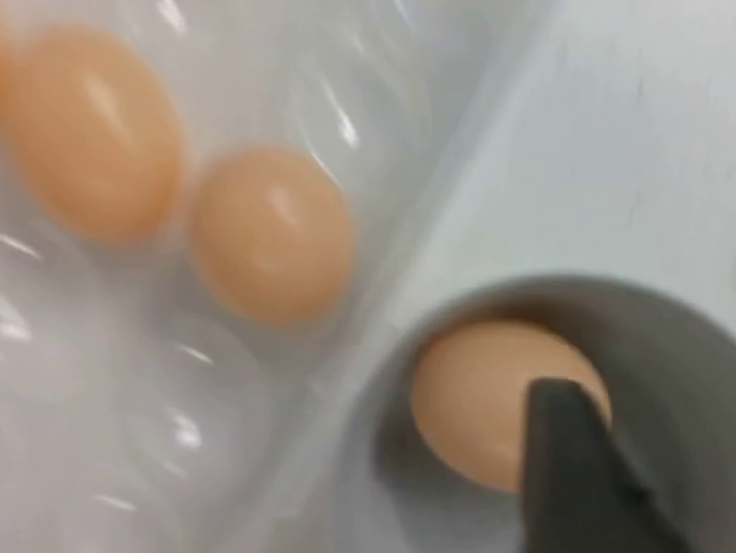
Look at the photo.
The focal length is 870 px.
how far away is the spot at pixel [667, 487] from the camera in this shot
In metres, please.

0.26 m

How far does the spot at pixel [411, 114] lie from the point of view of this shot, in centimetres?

26 cm

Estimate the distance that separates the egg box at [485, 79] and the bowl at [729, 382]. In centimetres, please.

11 cm

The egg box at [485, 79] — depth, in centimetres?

26 cm

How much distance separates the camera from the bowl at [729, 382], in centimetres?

24 cm

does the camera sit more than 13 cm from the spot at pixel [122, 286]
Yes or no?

Yes

